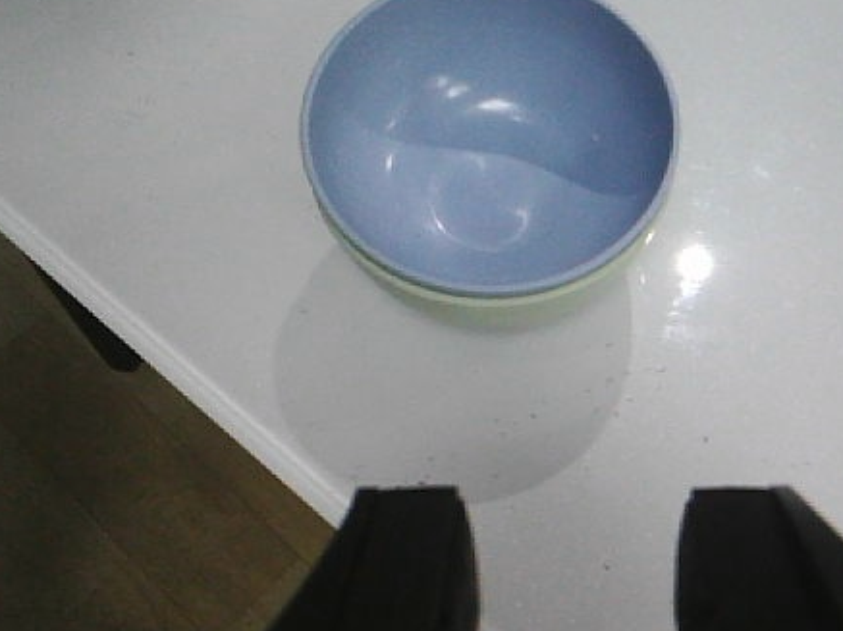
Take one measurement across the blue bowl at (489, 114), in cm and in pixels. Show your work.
True size ≈ 13.3 cm
Edges: (303, 135), (674, 135)
Apparent size = 674 - 303 = 371 px
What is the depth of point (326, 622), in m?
0.09
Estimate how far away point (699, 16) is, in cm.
47.1
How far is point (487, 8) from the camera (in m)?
0.37
